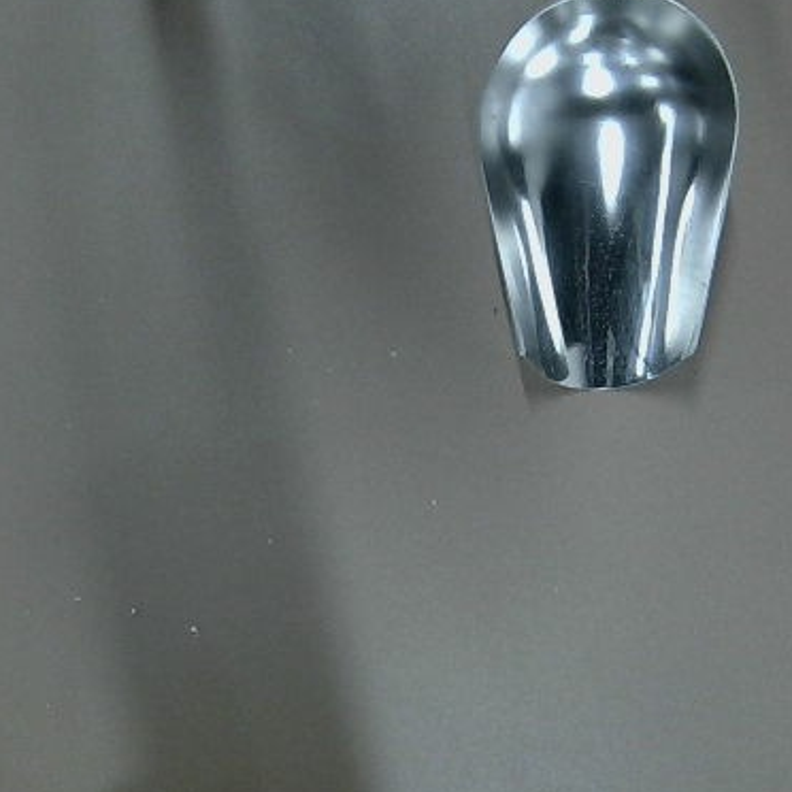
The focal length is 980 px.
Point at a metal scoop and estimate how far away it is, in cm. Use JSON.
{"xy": [607, 122], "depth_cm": 37.4}
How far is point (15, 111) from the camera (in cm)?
41.9
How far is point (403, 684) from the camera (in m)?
0.408
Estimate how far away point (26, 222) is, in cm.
41.8
